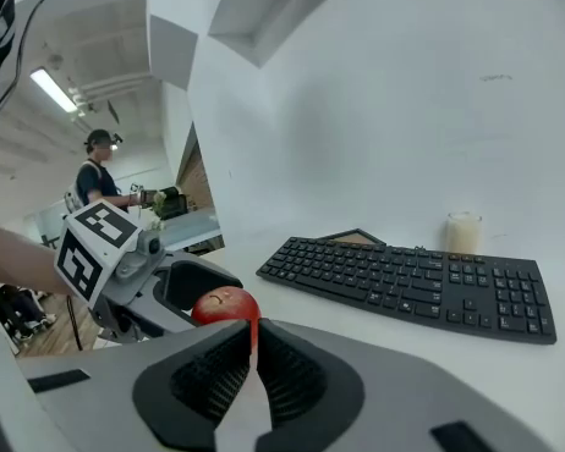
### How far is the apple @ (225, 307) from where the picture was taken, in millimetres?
About 168 mm.

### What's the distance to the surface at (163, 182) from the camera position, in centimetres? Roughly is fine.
Close to 401 cm.

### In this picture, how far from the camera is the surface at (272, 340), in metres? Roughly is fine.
Around 0.09 m.

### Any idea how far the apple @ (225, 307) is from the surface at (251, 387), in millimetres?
Roughly 95 mm.

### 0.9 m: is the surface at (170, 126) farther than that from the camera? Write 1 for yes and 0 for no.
1

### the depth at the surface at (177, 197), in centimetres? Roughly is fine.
Estimated at 272 cm.

